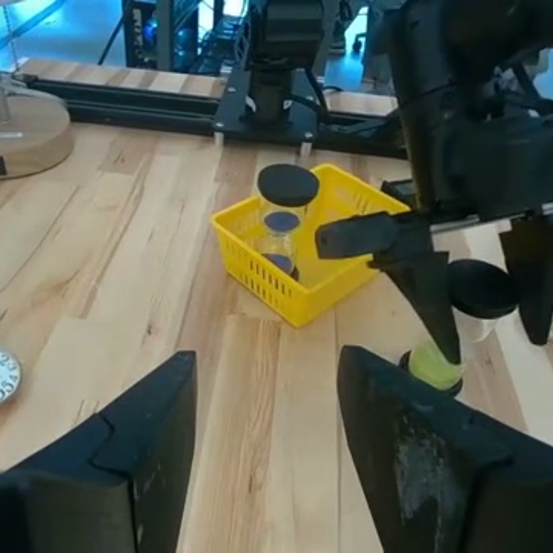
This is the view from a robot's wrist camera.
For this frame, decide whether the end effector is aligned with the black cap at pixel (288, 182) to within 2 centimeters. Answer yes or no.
no
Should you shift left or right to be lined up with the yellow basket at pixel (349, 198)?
right
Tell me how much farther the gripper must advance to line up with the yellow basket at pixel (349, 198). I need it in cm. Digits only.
37.1
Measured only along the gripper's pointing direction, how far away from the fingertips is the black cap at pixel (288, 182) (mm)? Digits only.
276
